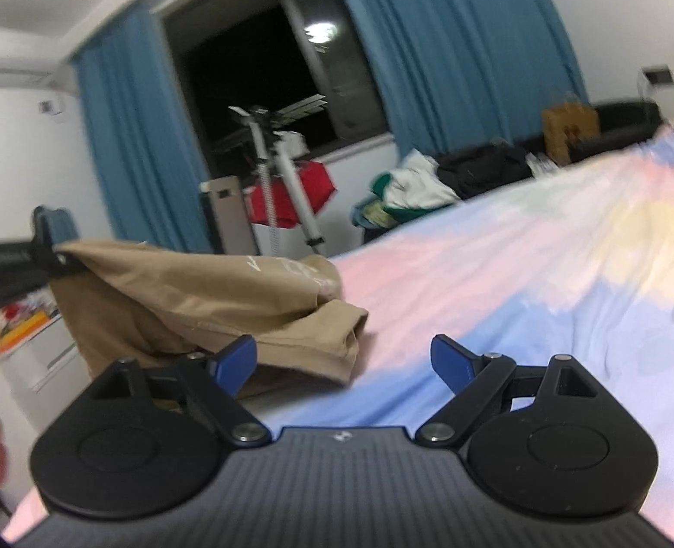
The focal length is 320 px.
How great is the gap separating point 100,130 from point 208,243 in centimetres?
111.0

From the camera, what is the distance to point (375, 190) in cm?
145.8

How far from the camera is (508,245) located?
0.427 meters

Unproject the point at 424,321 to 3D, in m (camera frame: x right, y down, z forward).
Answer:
(0.099, 0.054, 0.354)

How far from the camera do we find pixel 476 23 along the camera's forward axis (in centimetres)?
121.3

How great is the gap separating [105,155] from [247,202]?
3.951 ft

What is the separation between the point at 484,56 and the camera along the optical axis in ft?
4.176

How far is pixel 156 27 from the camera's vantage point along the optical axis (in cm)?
135.0

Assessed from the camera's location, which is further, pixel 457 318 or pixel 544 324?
pixel 457 318

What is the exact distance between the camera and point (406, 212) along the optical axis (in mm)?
1196

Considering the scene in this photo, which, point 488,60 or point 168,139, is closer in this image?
point 488,60

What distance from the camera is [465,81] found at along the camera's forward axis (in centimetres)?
136.0

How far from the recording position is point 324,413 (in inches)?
10.69

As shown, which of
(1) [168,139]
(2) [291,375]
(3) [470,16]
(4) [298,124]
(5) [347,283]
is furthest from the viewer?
(4) [298,124]

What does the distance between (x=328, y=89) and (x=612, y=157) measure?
59.45 inches

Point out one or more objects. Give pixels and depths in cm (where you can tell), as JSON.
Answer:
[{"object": "tan garment", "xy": [209, 297]}, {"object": "pastel bedspread", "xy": [511, 263], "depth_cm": 38.5}]

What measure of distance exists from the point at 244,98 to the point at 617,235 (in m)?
2.051

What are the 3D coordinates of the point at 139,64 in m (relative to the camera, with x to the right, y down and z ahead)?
(-1.233, -1.271, 1.389)
